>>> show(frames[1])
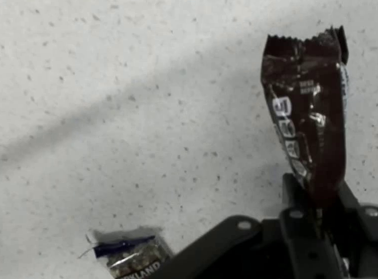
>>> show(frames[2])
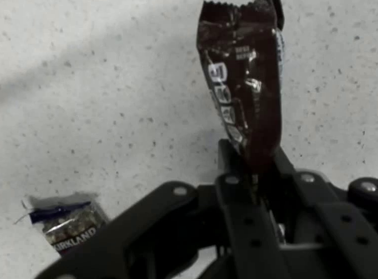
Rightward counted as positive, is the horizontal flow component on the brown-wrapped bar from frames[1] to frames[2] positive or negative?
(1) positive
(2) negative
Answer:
(2) negative
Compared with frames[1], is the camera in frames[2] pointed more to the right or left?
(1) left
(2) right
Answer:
(2) right
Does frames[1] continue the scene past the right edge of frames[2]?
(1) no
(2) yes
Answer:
(1) no
